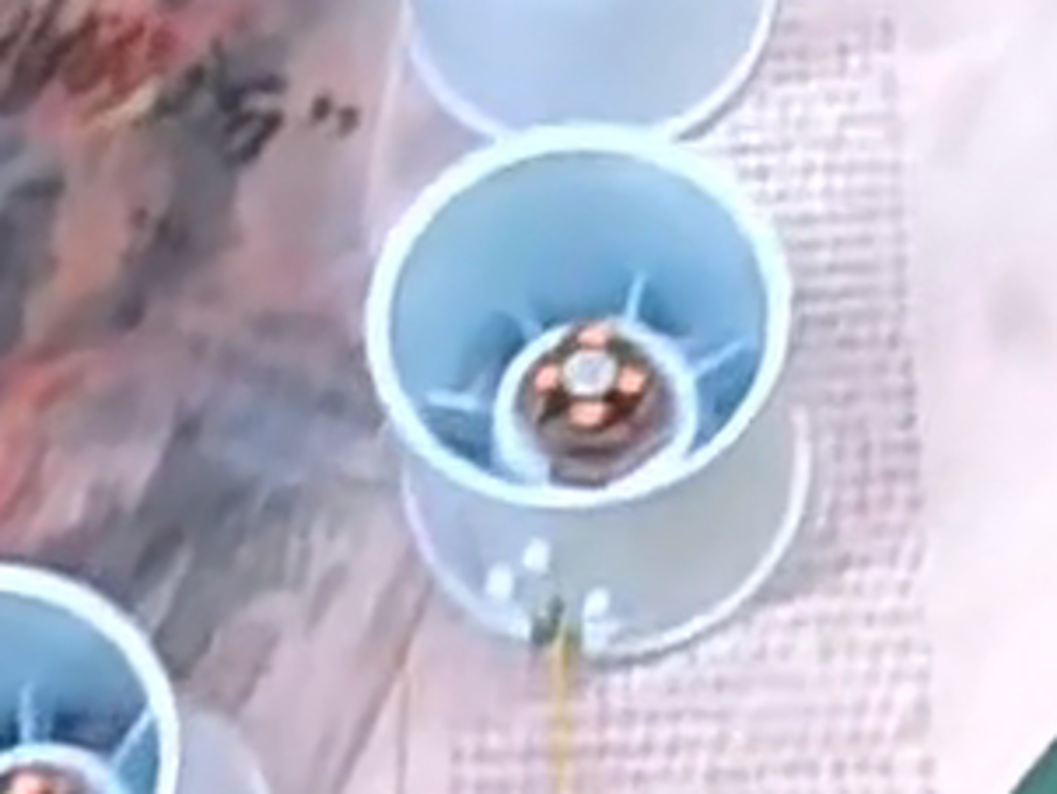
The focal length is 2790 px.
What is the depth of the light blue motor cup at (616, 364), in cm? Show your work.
Edge pixels: (586, 130), (590, 662)
Physical size ≈ 7.0 cm
Size in pixels = √((590 − 586)² + (662 − 130)²) = 532 px
Distance = focal length × physical size ÷ size in pixels = 2790 × 7.0 ÷ 532 = 36.7 cm
